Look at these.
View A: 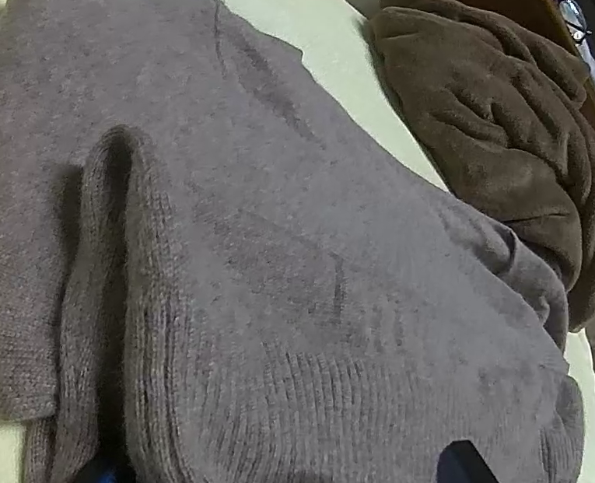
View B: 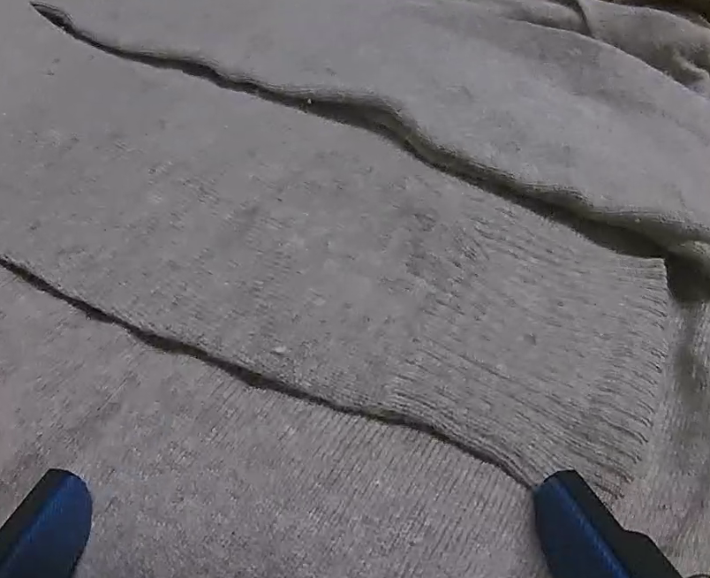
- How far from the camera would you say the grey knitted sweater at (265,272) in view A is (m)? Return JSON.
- {"value_m": 0.150}
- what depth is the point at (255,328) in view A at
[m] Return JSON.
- {"value_m": 0.134}
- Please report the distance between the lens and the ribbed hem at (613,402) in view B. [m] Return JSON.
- {"value_m": 0.124}
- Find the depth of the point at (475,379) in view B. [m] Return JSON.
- {"value_m": 0.127}
